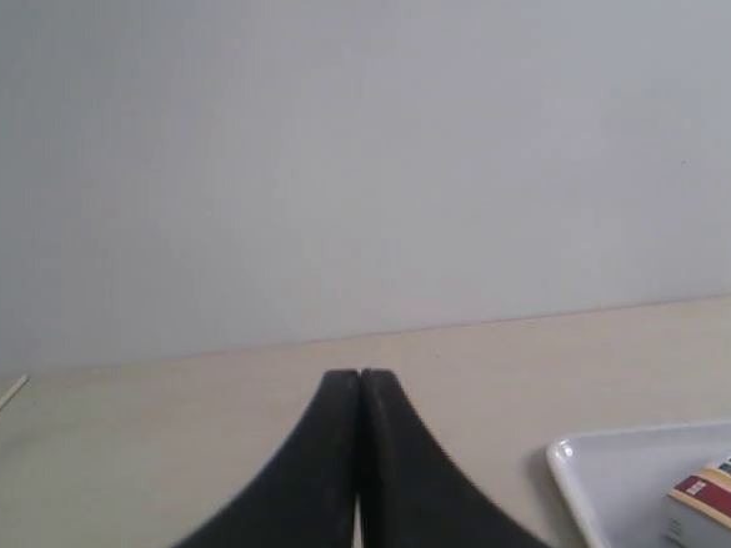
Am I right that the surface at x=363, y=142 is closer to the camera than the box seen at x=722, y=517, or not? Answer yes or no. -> no
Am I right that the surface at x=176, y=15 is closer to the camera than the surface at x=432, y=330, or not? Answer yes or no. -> yes
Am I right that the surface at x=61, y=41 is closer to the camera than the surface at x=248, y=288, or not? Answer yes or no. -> yes
